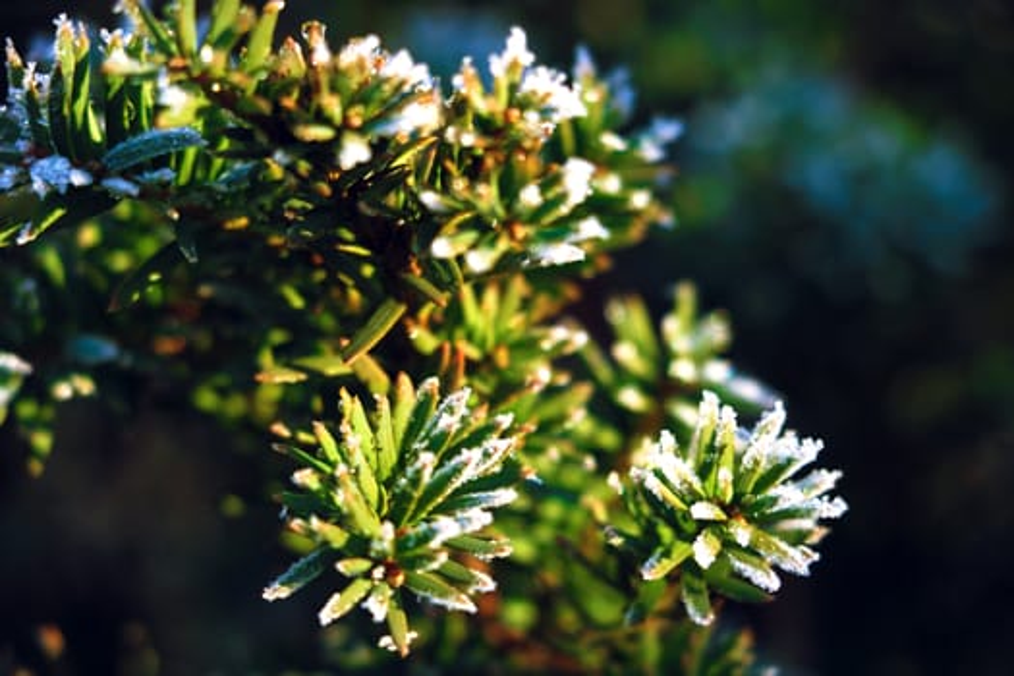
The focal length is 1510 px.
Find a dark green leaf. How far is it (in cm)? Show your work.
Pixel: (151, 147)
Endpoints: (103, 161), (199, 134)
Size in the image = √((199 - 103)² + (161 - 134)²) = 100 px
Actual size ≈ 1.7 cm
Distance from the camera = focal length · actual size / size in the image = 1510 · 1.7 / 100 = 25.7 cm
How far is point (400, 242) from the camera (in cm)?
27.1
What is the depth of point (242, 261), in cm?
29.3
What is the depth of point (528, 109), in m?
0.257
